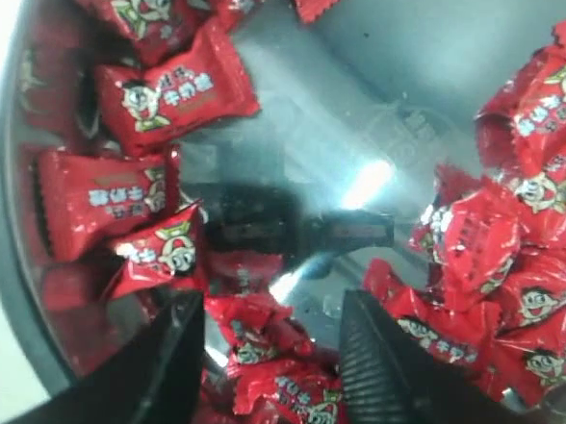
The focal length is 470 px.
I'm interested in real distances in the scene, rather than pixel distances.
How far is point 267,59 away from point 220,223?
0.06 meters

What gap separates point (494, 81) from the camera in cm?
16.1

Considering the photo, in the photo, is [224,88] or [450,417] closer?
[450,417]

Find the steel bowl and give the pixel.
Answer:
[395,102]

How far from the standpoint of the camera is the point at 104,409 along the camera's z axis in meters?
0.07

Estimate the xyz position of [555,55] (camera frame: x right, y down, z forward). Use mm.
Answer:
(80, -46, 141)

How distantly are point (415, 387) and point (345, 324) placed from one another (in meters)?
0.04

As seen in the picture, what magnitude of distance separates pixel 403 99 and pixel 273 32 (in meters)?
0.05

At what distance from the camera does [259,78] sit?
152 mm

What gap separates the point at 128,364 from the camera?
0.08 metres

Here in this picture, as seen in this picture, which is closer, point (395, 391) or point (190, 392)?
point (395, 391)

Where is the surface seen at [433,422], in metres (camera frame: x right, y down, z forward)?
(0.021, 0.029, 0.067)

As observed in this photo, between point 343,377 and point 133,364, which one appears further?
point 343,377

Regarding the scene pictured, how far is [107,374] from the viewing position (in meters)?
0.08

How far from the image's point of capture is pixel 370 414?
0.09m

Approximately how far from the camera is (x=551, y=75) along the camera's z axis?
0.452ft

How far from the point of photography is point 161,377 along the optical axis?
0.257 ft

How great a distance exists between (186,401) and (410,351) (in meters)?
0.05
